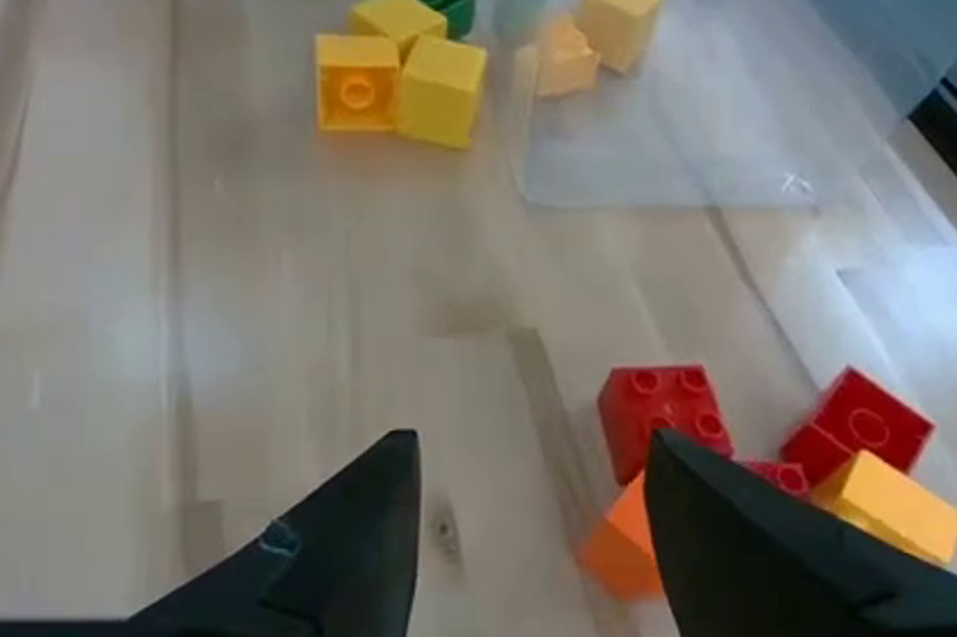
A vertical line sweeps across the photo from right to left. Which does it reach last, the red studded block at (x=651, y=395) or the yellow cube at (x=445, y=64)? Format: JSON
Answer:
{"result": "the yellow cube"}
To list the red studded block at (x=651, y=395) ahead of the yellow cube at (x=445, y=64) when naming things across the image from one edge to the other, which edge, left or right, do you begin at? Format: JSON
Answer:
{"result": "right"}
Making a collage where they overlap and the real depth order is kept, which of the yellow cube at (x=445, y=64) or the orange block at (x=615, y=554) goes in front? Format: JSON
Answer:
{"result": "the orange block"}
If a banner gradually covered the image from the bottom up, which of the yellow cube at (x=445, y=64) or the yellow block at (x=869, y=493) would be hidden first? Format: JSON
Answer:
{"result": "the yellow block"}
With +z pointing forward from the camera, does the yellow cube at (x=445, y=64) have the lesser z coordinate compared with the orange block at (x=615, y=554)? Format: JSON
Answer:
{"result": "no"}
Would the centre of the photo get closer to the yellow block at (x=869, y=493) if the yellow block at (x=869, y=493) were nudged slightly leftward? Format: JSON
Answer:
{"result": "yes"}
